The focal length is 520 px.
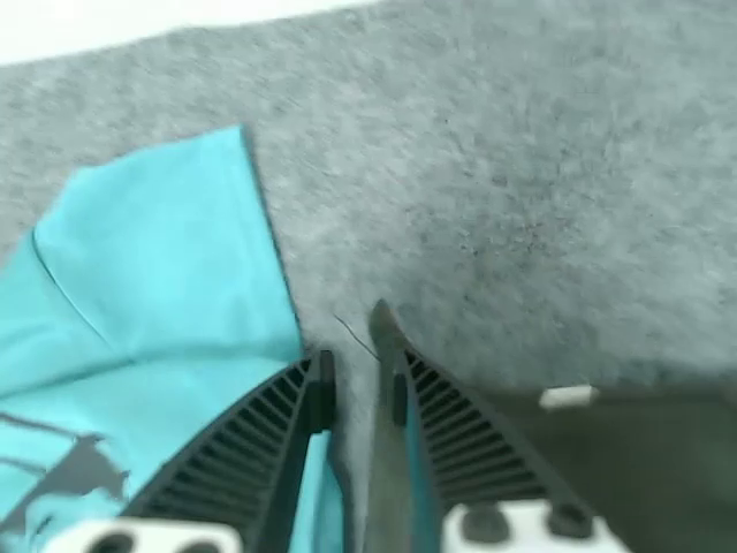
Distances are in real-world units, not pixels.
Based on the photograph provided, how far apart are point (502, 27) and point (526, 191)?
0.222ft

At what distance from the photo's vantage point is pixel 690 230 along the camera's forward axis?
0.655ft

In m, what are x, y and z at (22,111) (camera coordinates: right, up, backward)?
(-0.145, 0.070, -0.228)

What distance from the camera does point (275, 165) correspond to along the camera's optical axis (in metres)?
0.217

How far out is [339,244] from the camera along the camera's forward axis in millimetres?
211

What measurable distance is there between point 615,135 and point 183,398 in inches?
7.53

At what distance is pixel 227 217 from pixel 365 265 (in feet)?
0.194

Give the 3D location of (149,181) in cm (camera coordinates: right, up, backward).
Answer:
(-8.5, 3.7, -21.5)

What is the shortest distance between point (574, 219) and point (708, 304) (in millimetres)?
59

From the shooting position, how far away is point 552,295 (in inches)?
8.05

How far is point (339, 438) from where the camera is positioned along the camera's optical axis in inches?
8.02

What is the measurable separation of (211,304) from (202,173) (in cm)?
5.4

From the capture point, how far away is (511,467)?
9.1 cm

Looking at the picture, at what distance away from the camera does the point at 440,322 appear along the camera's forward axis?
206mm

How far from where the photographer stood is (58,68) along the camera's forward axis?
0.745 feet

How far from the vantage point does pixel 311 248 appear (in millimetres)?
211

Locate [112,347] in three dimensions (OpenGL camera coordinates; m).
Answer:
(-0.097, -0.030, -0.209)
